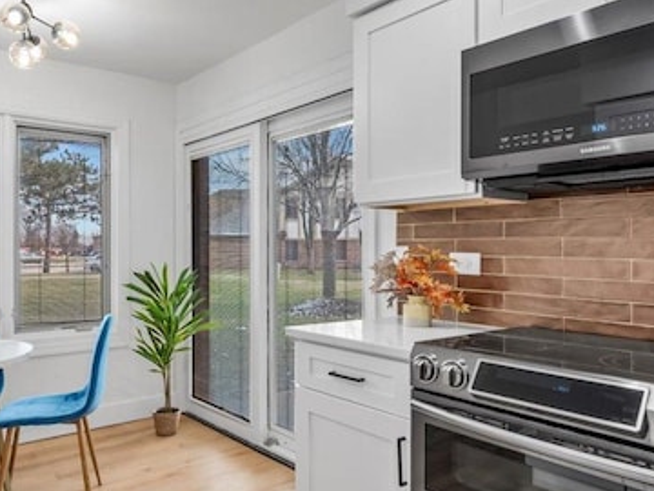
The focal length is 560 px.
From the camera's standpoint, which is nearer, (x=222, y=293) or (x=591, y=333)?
(x=591, y=333)

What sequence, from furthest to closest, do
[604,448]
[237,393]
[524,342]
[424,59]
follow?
[237,393]
[424,59]
[524,342]
[604,448]

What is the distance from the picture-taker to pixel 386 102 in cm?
224

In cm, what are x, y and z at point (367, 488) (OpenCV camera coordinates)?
(13, 81, 190)

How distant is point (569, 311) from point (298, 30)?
2.10 metres

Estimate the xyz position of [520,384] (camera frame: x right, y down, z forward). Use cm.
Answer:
(47, 35, 148)

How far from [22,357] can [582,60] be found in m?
2.40

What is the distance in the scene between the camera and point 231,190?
389 centimetres

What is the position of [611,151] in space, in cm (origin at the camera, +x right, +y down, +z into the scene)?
(72, -24, 160)

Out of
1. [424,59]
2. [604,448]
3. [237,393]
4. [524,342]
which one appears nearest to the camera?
[604,448]

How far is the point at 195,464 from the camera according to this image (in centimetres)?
320

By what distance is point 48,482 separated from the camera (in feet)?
9.30

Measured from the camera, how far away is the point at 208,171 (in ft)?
13.6

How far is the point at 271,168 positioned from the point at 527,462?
2460 millimetres

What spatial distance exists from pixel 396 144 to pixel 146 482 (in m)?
2.19

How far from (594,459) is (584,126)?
866 millimetres

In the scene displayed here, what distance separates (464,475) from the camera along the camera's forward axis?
1.63 metres

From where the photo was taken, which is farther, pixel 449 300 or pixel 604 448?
pixel 449 300

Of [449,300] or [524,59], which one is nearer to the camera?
[524,59]

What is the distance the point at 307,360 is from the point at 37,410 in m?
1.37

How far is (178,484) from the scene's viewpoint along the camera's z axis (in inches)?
114

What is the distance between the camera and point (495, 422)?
1.54 meters

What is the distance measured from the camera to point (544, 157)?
1.73 metres
